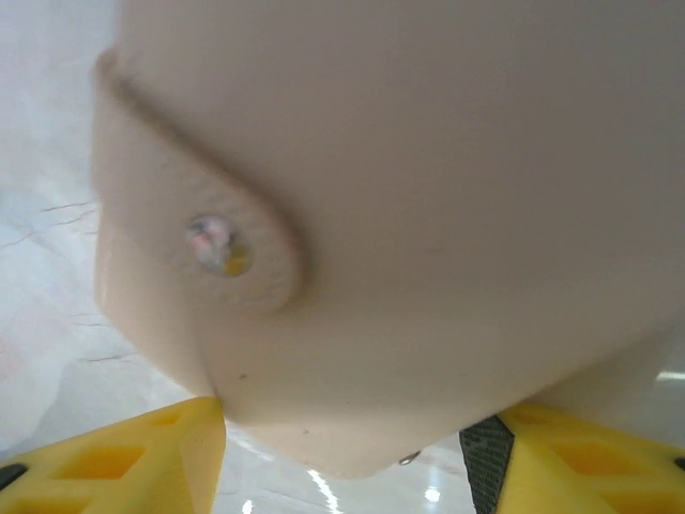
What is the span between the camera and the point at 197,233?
68 millimetres

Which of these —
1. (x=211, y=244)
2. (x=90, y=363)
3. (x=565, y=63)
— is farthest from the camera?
(x=90, y=363)

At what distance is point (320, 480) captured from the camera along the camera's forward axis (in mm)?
138

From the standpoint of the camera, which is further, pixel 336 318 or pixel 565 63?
pixel 336 318

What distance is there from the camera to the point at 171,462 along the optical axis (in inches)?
2.60

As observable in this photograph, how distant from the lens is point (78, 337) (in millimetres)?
149

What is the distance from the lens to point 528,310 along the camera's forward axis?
0.06 metres

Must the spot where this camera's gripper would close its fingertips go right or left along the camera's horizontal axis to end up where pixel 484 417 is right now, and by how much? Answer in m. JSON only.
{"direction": "right", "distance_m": 0.025}

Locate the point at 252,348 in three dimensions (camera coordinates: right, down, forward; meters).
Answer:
(-0.016, 0.017, 0.079)

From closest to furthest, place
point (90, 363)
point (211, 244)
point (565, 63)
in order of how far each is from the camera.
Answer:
point (565, 63) → point (211, 244) → point (90, 363)

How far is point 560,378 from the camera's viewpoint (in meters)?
0.07

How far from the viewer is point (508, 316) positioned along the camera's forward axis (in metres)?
0.06

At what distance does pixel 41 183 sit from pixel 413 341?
0.329 feet

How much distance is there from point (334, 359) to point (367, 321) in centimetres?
1.1

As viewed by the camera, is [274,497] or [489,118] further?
[274,497]

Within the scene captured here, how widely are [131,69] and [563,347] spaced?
8.0 cm

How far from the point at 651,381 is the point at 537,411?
0.062 ft

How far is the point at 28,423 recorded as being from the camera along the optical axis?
0.804ft

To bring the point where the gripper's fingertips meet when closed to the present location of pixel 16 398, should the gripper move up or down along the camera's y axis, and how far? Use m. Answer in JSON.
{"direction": "down", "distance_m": 0.041}

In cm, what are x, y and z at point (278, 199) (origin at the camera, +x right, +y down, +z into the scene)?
(-0.9, -0.9, 6.1)

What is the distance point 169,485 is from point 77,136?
0.241ft

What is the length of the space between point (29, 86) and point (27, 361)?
0.482 feet

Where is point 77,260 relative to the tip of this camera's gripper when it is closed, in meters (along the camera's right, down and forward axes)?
(-0.076, -0.034, 0.027)

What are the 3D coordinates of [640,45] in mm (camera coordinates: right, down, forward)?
(33, -23, 46)

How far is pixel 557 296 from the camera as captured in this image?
60mm

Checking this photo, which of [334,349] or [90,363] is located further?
[90,363]

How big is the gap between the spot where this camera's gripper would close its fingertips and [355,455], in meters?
0.01
